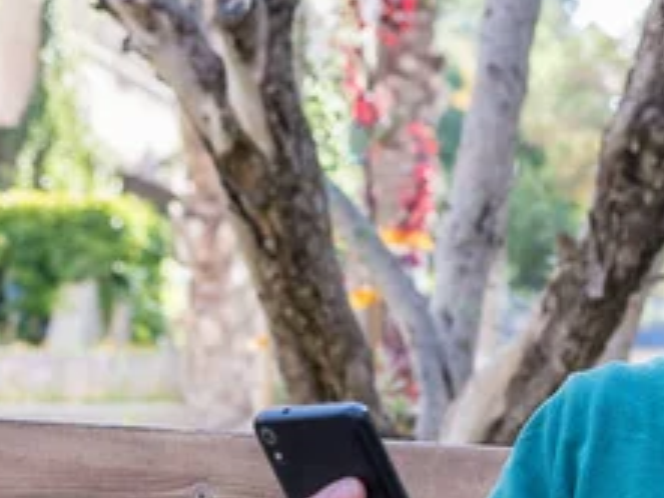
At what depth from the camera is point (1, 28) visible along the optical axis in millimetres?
26505

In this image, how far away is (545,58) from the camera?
55516 mm

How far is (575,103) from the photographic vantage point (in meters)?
48.7

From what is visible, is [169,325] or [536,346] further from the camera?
[169,325]

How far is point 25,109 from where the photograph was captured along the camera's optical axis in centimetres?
2720

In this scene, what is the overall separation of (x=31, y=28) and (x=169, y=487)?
81.8ft

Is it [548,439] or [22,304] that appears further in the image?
[22,304]

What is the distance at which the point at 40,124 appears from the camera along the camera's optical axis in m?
27.3

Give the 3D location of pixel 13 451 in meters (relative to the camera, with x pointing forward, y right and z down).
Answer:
(2.94, -0.44, 0.28)

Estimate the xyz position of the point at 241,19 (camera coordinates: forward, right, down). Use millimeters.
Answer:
(3232, -135, -343)

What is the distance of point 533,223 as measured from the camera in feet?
166

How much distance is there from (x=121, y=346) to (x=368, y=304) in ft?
62.5

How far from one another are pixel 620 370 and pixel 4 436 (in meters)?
1.07

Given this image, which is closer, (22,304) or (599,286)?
(599,286)

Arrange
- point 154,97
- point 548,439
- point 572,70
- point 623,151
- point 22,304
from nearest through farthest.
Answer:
point 548,439 < point 623,151 < point 22,304 < point 154,97 < point 572,70

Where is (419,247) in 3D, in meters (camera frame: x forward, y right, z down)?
(7.07, 0.29, 0.00)

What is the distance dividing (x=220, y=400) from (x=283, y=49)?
31.9 ft

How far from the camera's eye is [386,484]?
1.54 m

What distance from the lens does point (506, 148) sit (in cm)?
399

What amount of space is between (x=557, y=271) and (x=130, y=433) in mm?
1029

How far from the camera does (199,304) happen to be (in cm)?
1305

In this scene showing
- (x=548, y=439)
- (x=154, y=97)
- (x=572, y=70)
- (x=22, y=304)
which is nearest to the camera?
(x=548, y=439)

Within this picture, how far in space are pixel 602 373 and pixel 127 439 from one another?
0.89 metres
